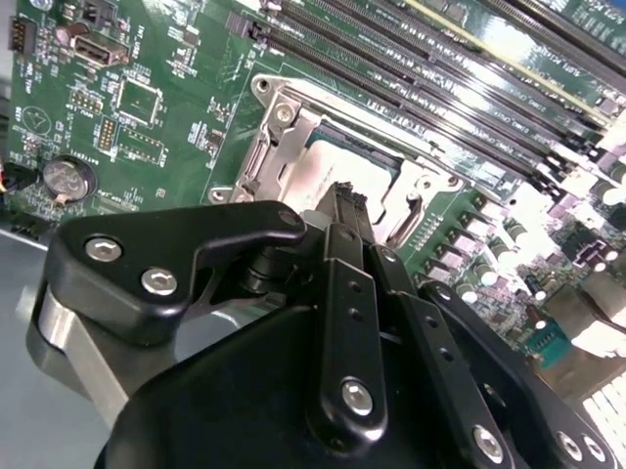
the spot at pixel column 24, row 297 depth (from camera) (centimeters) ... 17.2
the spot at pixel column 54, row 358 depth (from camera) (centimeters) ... 8.0
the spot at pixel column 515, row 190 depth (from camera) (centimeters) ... 17.8
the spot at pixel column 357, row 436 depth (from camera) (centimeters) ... 6.0
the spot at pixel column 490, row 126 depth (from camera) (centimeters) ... 16.2
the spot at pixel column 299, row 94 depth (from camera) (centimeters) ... 15.7
